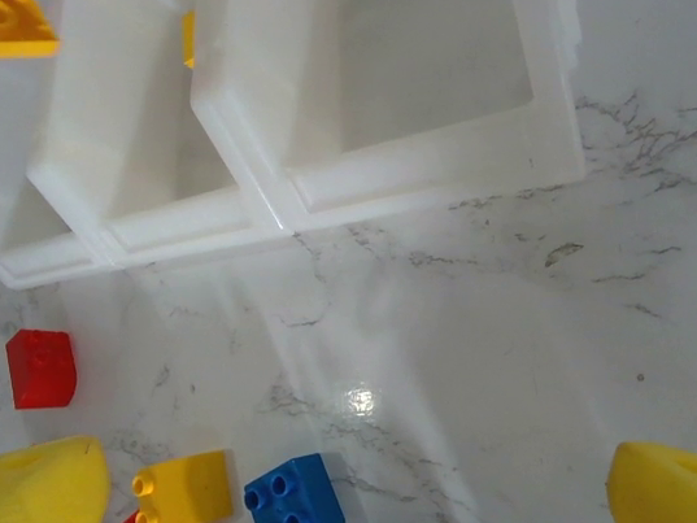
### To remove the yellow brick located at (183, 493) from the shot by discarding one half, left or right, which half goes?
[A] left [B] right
A

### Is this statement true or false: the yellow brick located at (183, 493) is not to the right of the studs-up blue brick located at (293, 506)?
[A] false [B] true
B

